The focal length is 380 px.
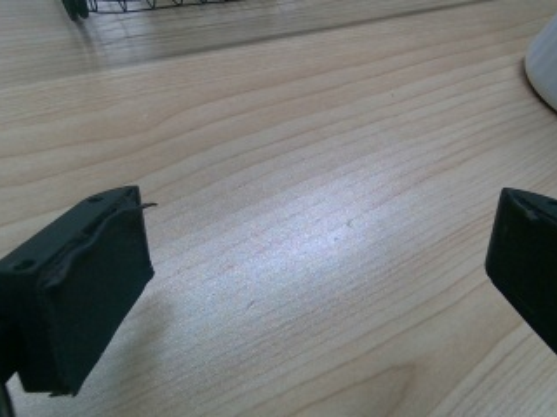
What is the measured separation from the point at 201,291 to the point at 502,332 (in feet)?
0.36

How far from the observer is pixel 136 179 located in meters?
0.14

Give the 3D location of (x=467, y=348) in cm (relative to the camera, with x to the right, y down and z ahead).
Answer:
(6.7, 5.0, 13.1)

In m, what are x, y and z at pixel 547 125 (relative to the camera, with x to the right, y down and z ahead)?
(0.154, -0.047, 0.208)

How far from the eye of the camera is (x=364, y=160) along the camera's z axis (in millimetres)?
167

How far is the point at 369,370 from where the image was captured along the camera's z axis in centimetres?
12.2

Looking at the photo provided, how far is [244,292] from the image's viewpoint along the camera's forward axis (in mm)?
128

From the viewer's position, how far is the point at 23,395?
91 millimetres

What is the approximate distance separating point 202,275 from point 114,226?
51 mm

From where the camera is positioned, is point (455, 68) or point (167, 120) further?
point (455, 68)

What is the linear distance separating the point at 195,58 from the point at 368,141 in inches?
3.55

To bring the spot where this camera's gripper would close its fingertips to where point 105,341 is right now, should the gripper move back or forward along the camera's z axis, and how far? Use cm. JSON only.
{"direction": "back", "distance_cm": 3.4}

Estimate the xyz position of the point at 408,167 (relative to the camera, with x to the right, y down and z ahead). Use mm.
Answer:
(59, -19, 170)

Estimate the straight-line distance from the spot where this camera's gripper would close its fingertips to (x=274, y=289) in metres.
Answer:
0.03

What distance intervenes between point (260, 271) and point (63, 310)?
0.242ft

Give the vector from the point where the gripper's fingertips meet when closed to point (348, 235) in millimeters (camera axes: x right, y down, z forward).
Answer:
(13, 3, 33)

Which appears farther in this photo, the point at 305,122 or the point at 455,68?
the point at 455,68

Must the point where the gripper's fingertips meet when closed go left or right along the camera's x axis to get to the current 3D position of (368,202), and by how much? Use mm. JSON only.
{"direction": "right", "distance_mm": 23}

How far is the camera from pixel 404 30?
0.746 feet

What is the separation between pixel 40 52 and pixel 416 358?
0.19 meters

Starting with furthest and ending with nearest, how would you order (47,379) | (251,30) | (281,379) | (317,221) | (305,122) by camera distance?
(251,30) > (305,122) > (317,221) > (281,379) > (47,379)

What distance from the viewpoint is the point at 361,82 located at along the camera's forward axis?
19.4cm

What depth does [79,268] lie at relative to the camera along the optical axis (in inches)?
2.73

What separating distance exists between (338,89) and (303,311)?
114 mm

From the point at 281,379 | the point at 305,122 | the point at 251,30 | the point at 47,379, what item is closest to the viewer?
the point at 47,379

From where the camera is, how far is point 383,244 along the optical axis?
147 mm

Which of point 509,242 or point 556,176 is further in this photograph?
point 556,176
